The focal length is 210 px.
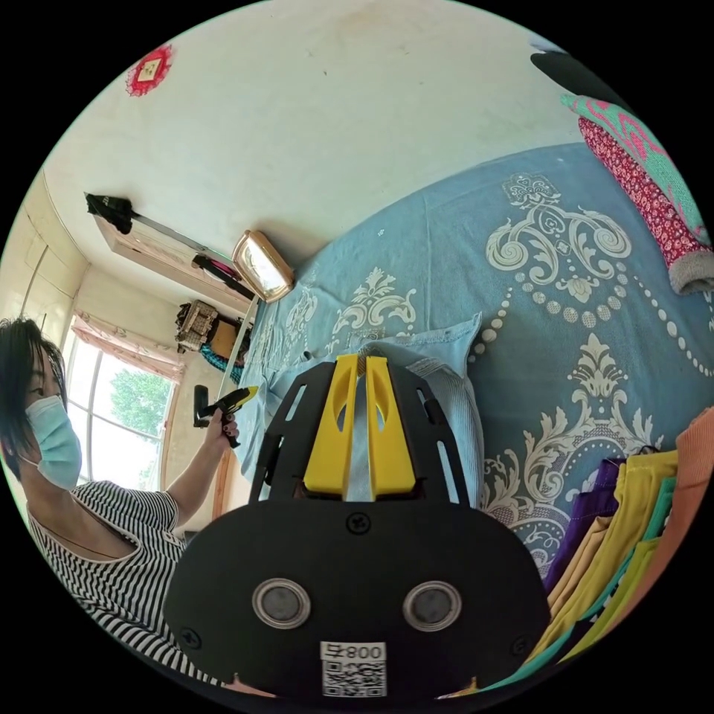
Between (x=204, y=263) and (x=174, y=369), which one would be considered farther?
(x=174, y=369)

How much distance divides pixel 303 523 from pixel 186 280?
2.759 metres

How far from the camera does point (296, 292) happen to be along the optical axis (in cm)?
96.1

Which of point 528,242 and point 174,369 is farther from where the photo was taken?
point 174,369

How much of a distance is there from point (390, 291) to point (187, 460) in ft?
13.172

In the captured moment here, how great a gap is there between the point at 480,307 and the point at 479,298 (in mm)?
18

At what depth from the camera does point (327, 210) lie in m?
0.699

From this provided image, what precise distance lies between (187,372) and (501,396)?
381.2 centimetres

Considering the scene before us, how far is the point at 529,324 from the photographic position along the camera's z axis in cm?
22.8

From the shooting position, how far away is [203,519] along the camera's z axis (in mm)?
2620

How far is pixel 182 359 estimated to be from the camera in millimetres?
2584

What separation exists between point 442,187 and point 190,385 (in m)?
3.815

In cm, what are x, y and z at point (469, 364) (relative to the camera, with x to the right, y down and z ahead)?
(16.0, 0.1, 27.9)

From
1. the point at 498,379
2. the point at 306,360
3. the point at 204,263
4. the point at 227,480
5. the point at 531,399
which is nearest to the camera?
the point at 531,399

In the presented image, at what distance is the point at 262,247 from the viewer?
87.4 cm

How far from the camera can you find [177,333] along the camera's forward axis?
6.520ft

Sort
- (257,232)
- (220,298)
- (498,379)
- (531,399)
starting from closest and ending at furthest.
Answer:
1. (531,399)
2. (498,379)
3. (257,232)
4. (220,298)

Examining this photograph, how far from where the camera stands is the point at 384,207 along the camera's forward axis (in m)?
0.620

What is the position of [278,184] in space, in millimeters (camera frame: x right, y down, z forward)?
(-314, -692, 593)

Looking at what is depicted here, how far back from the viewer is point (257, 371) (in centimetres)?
101.8

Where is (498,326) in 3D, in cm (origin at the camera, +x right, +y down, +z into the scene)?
(20.3, -5.4, 26.2)

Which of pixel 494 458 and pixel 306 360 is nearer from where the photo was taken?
pixel 494 458

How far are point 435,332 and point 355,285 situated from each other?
32.8 centimetres
